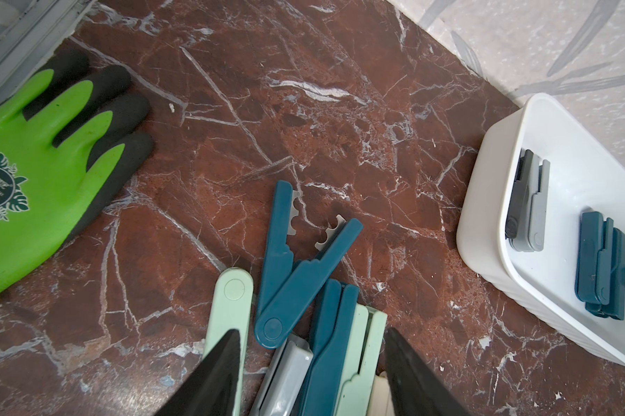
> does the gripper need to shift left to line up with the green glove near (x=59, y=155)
yes
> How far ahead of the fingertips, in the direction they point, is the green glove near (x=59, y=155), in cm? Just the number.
11.4
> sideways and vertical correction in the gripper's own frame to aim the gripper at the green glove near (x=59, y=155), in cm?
19.1 to the left and 4.2 up
